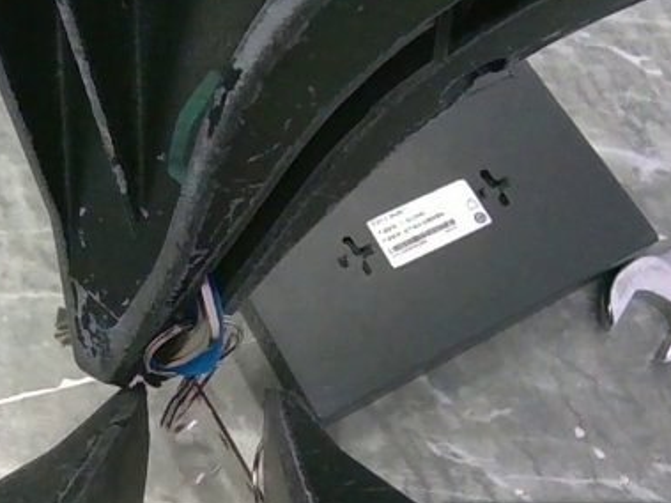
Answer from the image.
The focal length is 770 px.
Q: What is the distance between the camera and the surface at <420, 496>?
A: Approx. 29.2 centimeters.
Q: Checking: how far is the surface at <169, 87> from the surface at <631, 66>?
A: Approx. 33.2 centimeters.
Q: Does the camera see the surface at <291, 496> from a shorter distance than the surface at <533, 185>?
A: Yes.
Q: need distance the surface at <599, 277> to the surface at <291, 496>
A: Approx. 26.8 centimeters.
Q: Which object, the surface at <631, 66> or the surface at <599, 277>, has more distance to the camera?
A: The surface at <631, 66>.
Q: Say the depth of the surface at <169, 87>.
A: Approx. 10.4 centimeters.
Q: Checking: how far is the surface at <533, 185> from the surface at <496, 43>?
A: Approx. 23.9 centimeters.
